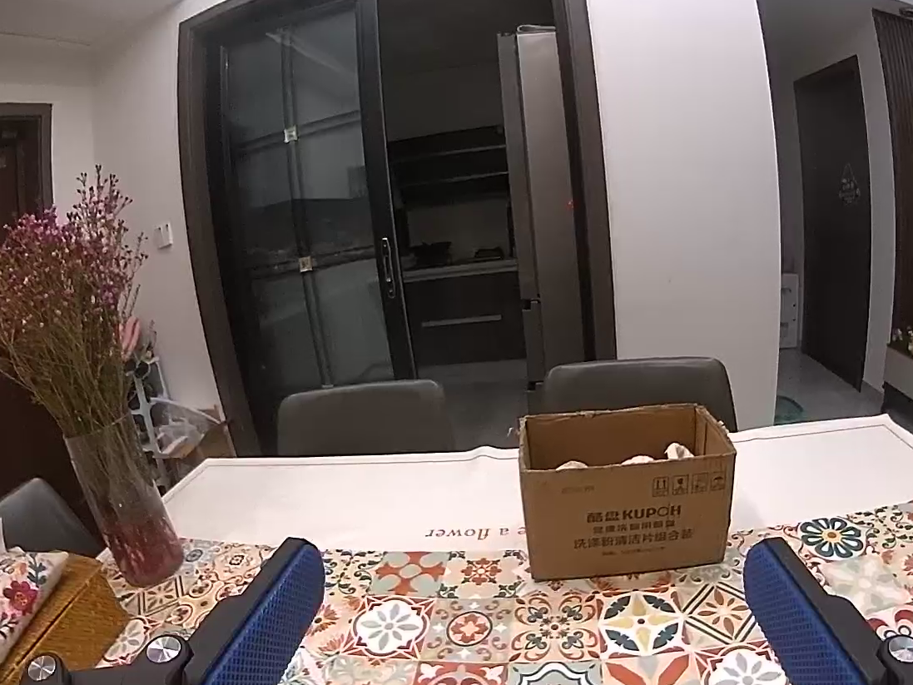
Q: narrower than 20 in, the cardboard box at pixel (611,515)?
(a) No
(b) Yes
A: (b)
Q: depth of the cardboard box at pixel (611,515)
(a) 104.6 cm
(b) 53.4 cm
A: (b)
